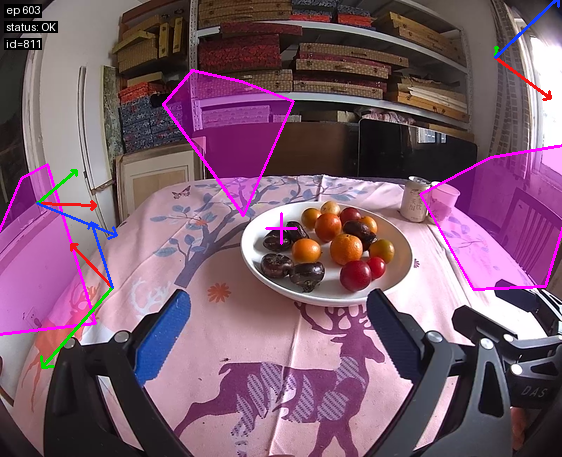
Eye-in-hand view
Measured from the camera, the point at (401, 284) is 8.5 in away.
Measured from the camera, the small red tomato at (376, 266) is 10.1 in away.
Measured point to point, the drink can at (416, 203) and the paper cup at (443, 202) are 2.6 in apart.
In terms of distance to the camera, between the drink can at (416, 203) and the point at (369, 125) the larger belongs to the point at (369, 125).
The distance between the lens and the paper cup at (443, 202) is 14.0 in.
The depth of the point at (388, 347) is 3.0 in.
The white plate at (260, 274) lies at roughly 9.5 in from the camera.
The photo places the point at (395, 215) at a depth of 17.0 in.
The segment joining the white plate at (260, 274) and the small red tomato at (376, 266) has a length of 5.8 in.
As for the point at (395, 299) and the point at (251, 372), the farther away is the point at (395, 299).
